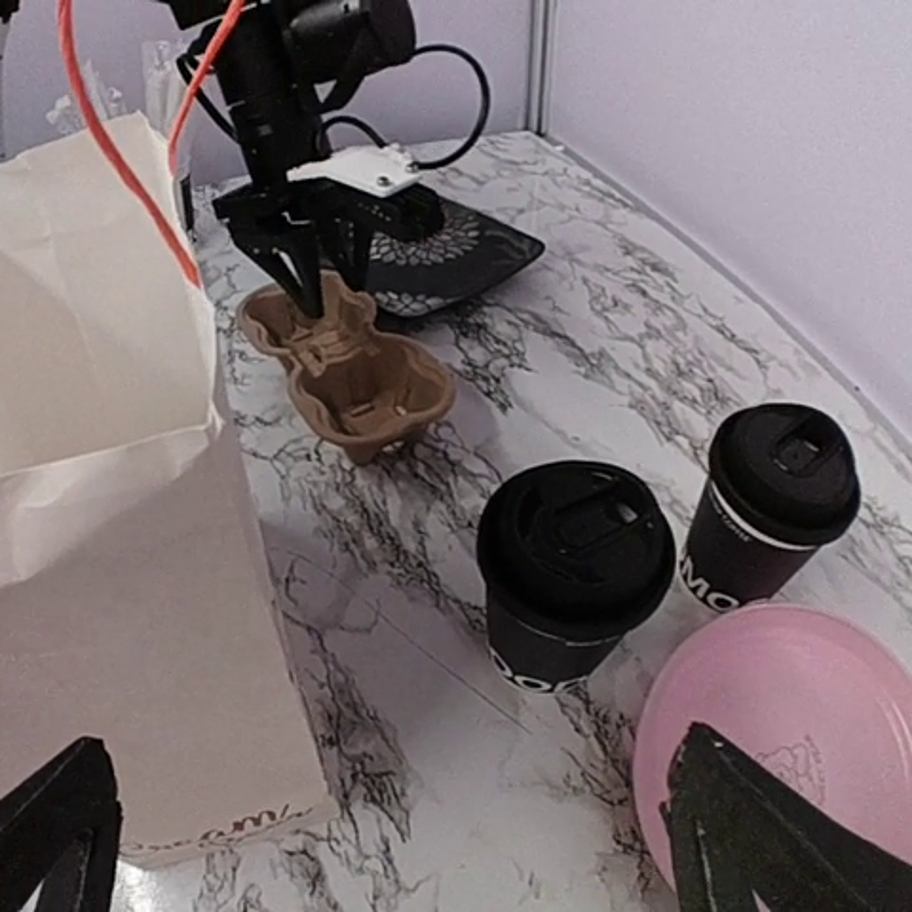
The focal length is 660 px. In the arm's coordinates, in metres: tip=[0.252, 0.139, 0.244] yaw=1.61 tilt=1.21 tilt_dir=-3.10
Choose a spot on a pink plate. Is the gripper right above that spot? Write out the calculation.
Pink plate: at (785, 679)
Where the gripper would land: (395, 899)
Gap right in the image ≈ 0.230 m
Gap up in the image ≈ 0.095 m
Image right, in the arm's axes = (cos(yaw), sin(yaw)) = (cos(1.61), sin(1.61)) = (-0.039, 0.999)
Image up, in the arm's axes = (-sin(yaw), cos(yaw)) = (-0.999, -0.039)
Move = gap right × image right + gap up × image up = 0.230 × (-0.039, 0.999) + 0.095 × (-0.999, -0.039) = (-0.104, 0.226) m
New position = tip + move = (0.252, 0.139) + (-0.104, 0.226) = (0.148, 0.365) m
Distance to move = √((-0.104)² + 0.226²) = 0.249 m
Lined up (within 0.02 m)? 0.249 ≥ 0.02, so no
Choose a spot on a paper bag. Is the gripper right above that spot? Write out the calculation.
Paper bag: at (33, 570)
Where the gripper would land: (395, 899)
Gap right in the image ≈ -0.064 m
Gap up in the image ≈ 0.030 m
Image right, in the arm's axes = (cos(yaw), sin(yaw)) = (cos(1.61), sin(1.61)) = (-0.039, 0.999)
Image up, in the arm's axes = (-sin(yaw), cos(yaw)) = (-0.999, -0.039)
Move = gap right × image right + gap up × image up = -0.064 × (-0.039, 0.999) + 0.030 × (-0.999, -0.039) = (-0.027, -0.065) m
New position = tip + move = (0.252, 0.139) + (-0.027, -0.065) = (0.225, 0.074) m
Distance to move = √((-0.027)² + (-0.065)²) = 0.070 m
Lined up (within 0.02 m)? 0.070 ≥ 0.02, so no
